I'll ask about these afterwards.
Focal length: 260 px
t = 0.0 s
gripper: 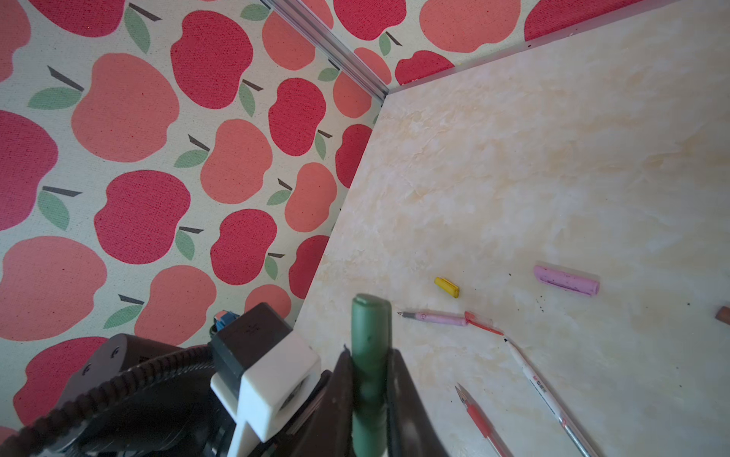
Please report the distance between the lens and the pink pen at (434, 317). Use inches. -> 14.7
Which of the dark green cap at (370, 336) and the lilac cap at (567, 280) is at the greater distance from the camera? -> lilac cap
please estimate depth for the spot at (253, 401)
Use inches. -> 4.3
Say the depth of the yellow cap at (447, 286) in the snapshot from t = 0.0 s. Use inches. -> 14.7
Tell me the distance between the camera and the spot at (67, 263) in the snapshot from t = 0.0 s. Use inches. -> 18.6
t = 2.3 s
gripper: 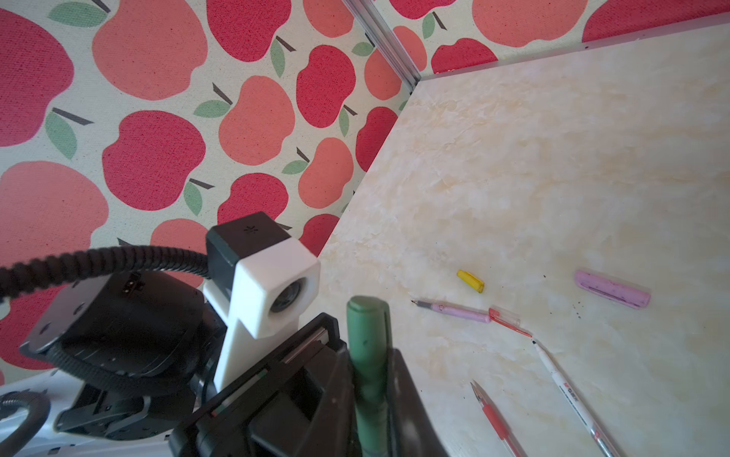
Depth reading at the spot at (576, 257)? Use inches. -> 11.6
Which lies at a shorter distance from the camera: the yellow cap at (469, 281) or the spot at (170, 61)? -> yellow cap at (469, 281)
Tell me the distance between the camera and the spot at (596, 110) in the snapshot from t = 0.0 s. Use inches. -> 12.3
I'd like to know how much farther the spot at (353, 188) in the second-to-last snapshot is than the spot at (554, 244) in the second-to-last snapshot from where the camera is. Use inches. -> 15.6
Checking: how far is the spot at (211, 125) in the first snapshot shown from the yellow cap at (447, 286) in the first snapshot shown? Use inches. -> 22.8
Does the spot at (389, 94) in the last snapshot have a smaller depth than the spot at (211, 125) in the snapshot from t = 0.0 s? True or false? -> False.
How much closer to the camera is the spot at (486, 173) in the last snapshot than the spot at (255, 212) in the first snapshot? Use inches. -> 8.5
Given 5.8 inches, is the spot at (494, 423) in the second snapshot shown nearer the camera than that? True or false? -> False.
